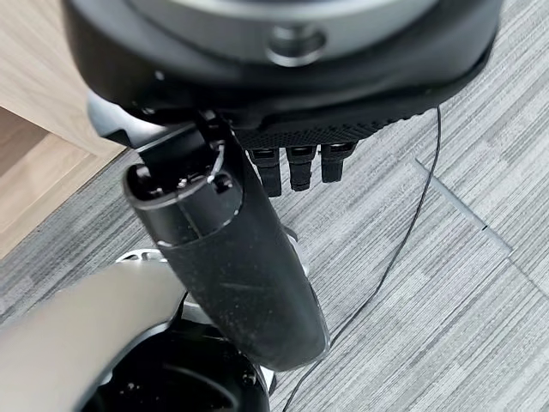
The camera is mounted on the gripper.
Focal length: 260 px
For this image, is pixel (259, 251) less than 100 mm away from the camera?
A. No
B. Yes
B
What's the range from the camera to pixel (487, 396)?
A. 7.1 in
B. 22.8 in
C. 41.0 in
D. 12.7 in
B
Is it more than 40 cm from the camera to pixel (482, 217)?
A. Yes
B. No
A
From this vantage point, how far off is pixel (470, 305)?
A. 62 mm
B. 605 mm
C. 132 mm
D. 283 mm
B
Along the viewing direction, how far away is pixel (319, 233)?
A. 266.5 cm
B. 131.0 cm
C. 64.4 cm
C
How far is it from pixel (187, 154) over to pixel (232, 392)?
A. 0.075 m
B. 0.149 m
B
